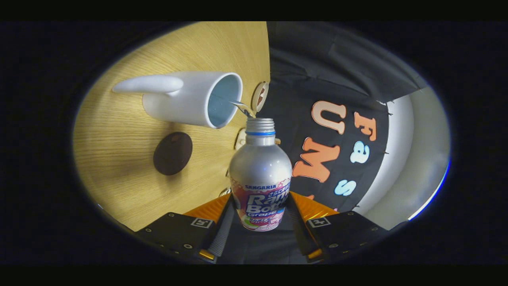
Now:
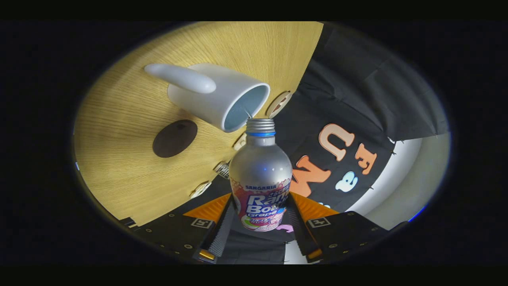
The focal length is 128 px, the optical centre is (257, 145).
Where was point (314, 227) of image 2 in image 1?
on the gripper
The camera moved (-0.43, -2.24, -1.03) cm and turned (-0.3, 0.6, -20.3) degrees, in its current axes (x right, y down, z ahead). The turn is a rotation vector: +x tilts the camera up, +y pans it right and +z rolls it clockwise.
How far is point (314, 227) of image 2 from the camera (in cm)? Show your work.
In image 1: it moves with the camera, so can't triangulate
Depth ≈ 6.4 cm
